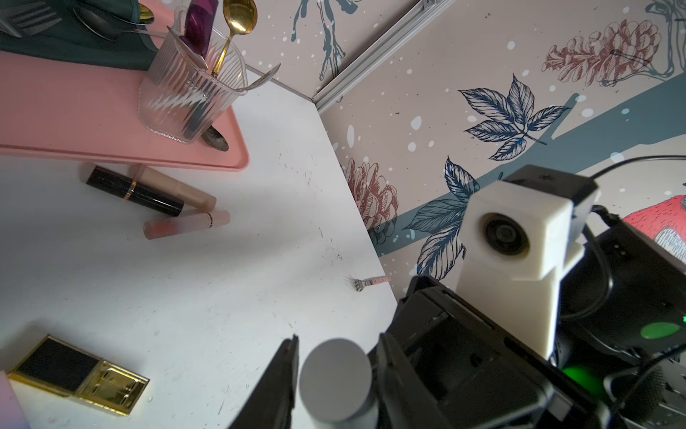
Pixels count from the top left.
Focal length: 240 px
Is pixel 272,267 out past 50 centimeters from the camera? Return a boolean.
False
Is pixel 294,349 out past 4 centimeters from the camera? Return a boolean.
True
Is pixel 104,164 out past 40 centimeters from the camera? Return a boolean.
False
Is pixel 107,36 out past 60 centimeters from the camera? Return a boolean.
False
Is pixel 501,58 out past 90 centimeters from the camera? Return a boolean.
False
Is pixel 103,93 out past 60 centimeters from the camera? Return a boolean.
False
